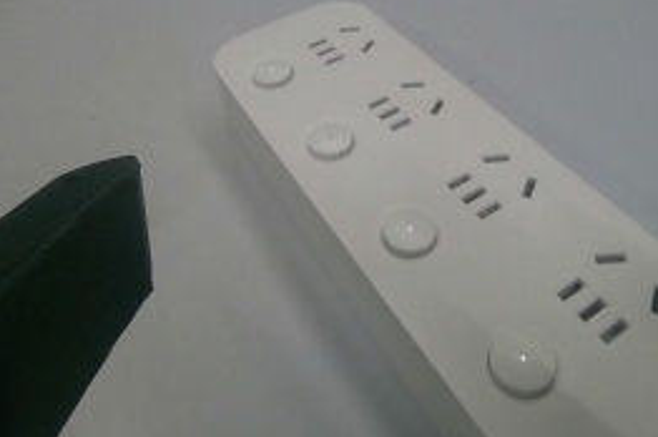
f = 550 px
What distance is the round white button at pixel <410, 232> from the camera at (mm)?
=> 143 mm or so.
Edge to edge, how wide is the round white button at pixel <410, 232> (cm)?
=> About 1.4 cm.
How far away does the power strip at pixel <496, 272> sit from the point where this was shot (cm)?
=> That's 13.4 cm.
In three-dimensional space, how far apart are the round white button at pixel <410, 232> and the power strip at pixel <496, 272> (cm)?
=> Just about 2.3 cm.
